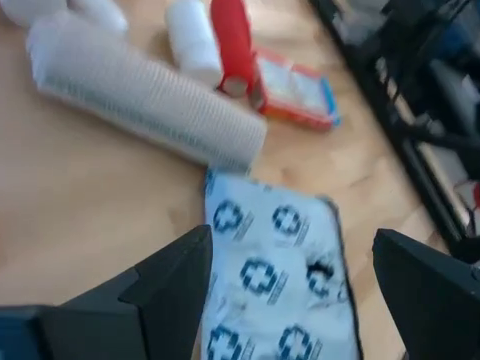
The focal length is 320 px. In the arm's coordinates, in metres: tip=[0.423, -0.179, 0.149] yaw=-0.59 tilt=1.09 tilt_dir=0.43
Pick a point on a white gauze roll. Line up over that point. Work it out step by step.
White gauze roll: at (93, 71)
Spot straight below the gripper: (120, 293)
Offset right in the picture: about -0.057 m
Offset up in the picture: about 0.119 m
Picture right, in the arm's axes = (cos(yaw), sin(yaw)) = (cos(-0.59), sin(-0.59)) = (0.831, -0.556)
Picture up, in the arm's axes = (-sin(yaw), cos(yaw)) = (0.556, 0.831)
Move = offset right * picture right + offset up * picture up = -0.057 * (0.831, -0.556) + 0.119 * (0.556, 0.831) = (0.019, 0.131) m
Target = tip + move = (0.423, -0.179) + (0.019, 0.131) = (0.442, -0.048) m
Distance to move = sqrt(0.019^2 + 0.131^2) = 0.132 m
Lined up to begin with (within 0.02 m)? 0.132 >= 0.02, so no
